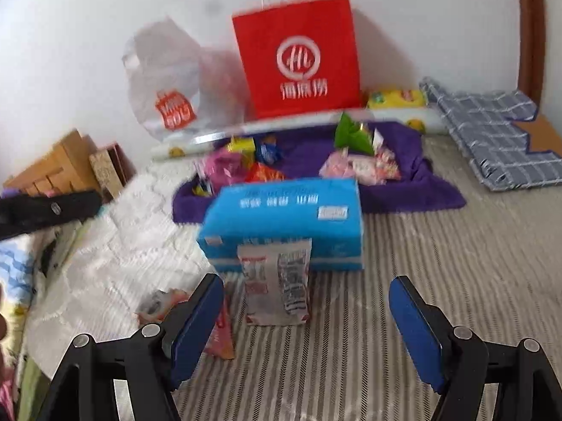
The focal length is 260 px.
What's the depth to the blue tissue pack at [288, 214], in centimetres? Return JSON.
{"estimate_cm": 24.2}
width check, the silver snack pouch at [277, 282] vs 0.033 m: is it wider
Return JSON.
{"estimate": true}
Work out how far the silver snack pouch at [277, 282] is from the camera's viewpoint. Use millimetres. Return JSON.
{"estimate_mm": 212}
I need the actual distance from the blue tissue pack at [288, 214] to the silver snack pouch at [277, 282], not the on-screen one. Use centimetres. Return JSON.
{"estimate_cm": 6.4}
